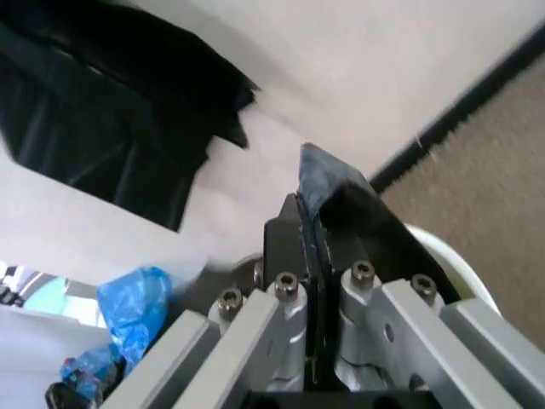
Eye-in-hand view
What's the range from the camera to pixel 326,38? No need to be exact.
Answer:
0.42 m
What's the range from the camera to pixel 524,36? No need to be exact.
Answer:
0.46 m
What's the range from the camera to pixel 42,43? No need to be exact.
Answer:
0.33 m
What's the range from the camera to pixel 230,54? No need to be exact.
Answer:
0.42 m
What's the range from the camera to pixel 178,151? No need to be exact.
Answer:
0.48 m
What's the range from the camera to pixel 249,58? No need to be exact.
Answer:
0.43 m
